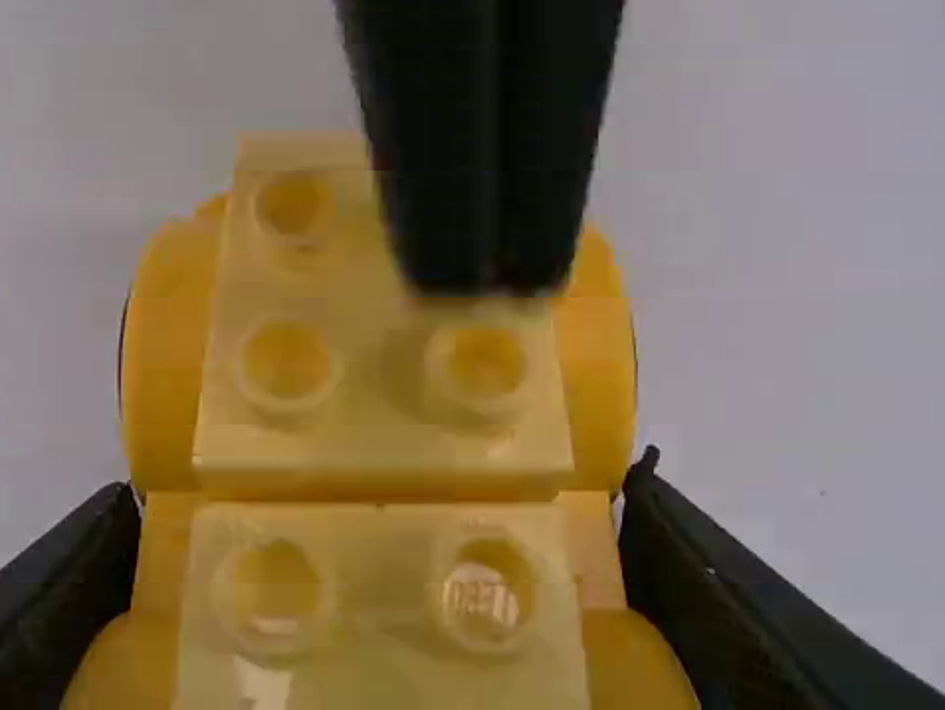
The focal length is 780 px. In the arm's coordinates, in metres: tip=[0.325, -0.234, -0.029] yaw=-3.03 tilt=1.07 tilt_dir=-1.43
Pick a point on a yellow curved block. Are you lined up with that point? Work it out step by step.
Yellow curved block: at (634, 671)
Going straight down, the gripper lands at: (381, 522)
Error right in the image ≈ 0.022 m
Error up in the image ≈ -0.019 m
Image right, in the arm's axes = (cos(yaw), sin(yaw)) = (cos(-3.03), sin(-3.03)) = (-0.994, -0.111)
Image up, in the arm's axes = (-sin(yaw), cos(yaw)) = (0.111, -0.994)
Move = error right × image right + error up × image up = 0.022 × (-0.994, -0.111) + (-0.019) × (0.111, -0.994) = (-0.024, 0.016) m
Target = tip + move = (0.325, -0.234) + (-0.024, 0.016) = (0.301, -0.218) m
Distance to move = √((-0.024)² + 0.016²) = 0.029 m
Lined up (within 0.02 m)? 0.029 ≥ 0.02, so no
